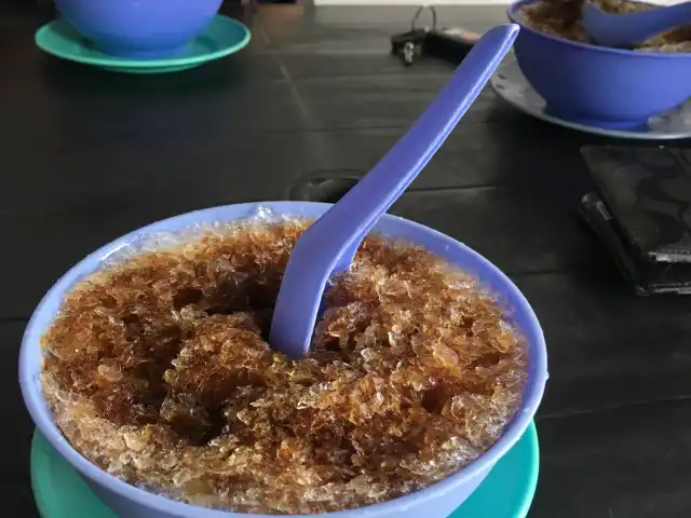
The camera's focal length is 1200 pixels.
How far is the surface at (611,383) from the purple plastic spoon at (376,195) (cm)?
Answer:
14.2 cm
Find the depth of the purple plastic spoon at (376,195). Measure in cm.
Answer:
36.8 cm
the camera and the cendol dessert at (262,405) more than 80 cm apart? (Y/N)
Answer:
N
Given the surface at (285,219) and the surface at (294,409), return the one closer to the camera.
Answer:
the surface at (294,409)
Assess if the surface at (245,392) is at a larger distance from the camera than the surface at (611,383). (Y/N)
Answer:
N
